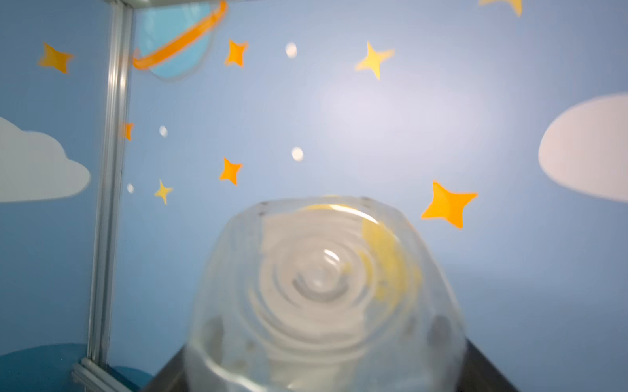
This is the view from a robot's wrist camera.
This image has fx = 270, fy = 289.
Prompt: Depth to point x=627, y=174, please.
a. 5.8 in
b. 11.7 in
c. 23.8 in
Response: b. 11.7 in

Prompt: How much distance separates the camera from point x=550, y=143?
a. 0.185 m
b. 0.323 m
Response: b. 0.323 m

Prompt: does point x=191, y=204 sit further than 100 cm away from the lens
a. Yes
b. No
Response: b. No

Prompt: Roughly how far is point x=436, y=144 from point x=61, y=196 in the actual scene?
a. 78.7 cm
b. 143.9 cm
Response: a. 78.7 cm

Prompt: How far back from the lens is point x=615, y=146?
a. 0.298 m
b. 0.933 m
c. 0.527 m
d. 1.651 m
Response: a. 0.298 m

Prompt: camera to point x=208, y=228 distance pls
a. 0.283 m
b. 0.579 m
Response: b. 0.579 m

